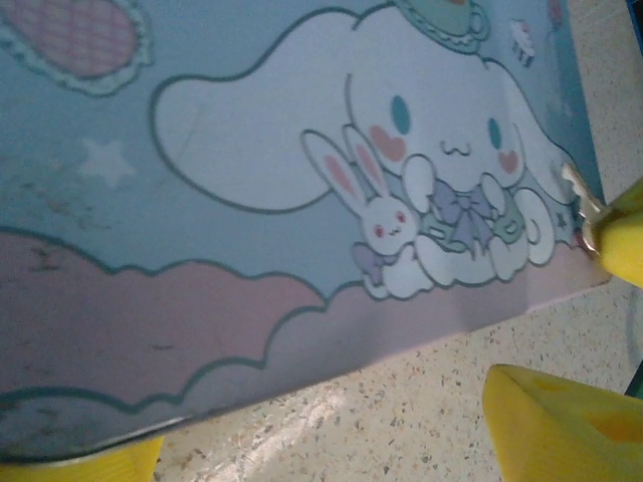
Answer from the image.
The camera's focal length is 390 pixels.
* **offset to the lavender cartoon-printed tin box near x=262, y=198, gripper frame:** Left by 0.9 cm, up by 5.3 cm, back by 1.5 cm
